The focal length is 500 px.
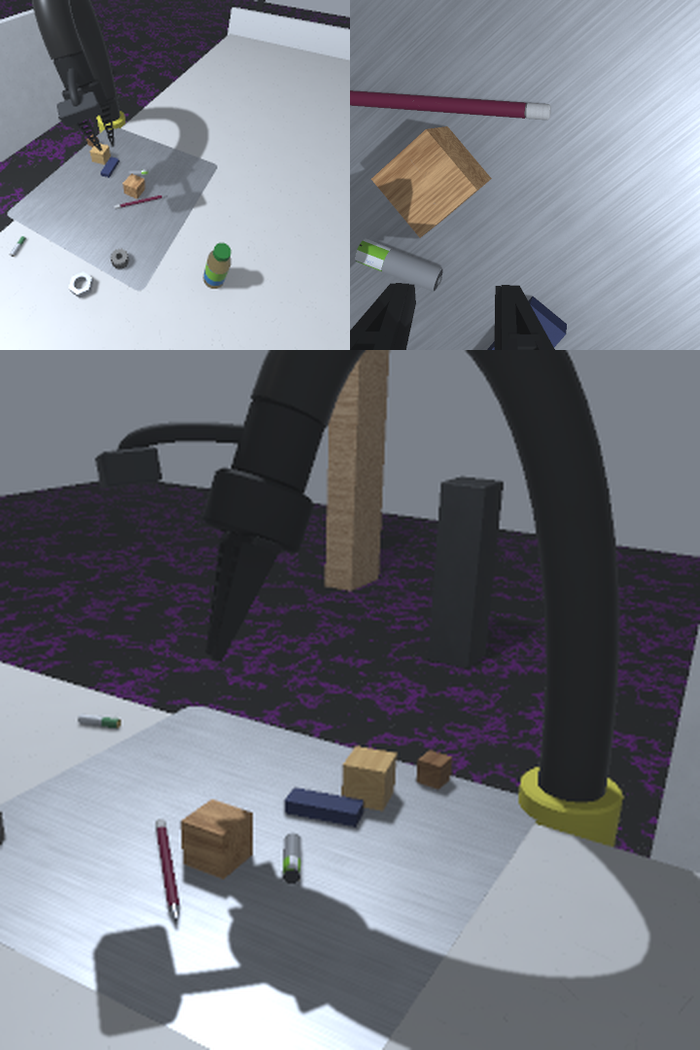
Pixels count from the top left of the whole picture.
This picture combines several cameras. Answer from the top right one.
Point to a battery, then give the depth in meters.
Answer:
[399, 264], 0.282 meters

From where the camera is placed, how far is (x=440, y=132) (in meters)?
0.260

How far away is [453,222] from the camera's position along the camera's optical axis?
11.39 inches

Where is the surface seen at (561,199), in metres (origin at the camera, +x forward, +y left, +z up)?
(0.280, -0.020, -0.014)

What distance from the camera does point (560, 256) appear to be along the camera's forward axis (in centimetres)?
28.4

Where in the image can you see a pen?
[443, 104]

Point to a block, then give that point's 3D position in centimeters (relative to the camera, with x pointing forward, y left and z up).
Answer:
(431,179), at (24.7, 4.7, -0.2)

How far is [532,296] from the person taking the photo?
289 millimetres

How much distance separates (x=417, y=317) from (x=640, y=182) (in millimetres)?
153

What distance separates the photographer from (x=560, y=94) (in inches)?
10.71

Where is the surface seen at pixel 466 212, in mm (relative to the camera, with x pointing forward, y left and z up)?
(288, 34, -22)

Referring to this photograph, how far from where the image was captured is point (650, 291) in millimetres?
281

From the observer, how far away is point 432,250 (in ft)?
0.962

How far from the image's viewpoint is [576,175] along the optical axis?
0.277m

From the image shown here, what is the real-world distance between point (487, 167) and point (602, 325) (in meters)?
0.109
